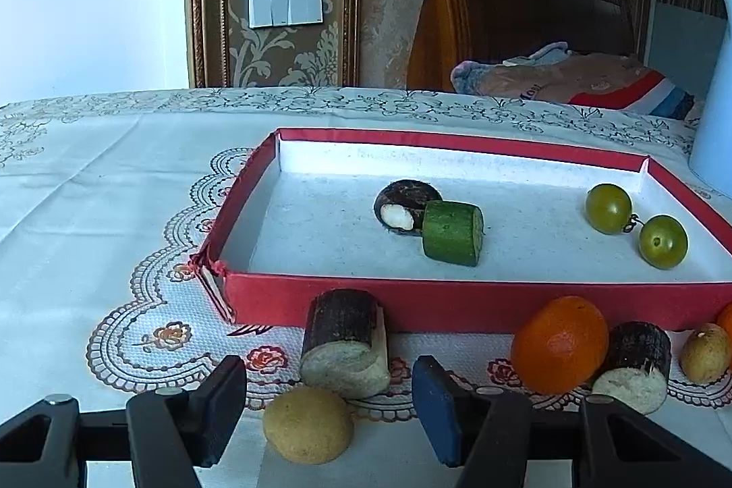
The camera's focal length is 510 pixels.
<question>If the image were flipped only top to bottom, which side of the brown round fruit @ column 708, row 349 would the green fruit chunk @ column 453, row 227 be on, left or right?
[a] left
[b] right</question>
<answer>[a]</answer>
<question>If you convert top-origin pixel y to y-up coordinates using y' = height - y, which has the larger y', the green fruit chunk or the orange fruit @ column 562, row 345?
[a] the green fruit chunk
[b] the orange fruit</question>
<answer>[a]</answer>
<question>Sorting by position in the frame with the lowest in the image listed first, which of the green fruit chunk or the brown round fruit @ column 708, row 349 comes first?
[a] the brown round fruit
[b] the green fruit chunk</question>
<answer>[a]</answer>
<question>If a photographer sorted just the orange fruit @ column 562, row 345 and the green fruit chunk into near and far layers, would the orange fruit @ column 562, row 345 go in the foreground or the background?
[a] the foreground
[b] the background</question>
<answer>[a]</answer>
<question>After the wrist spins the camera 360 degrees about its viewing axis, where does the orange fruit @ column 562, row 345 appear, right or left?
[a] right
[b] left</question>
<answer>[a]</answer>
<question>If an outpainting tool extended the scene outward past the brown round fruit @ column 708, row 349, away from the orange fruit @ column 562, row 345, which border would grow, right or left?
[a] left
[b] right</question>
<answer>[b]</answer>
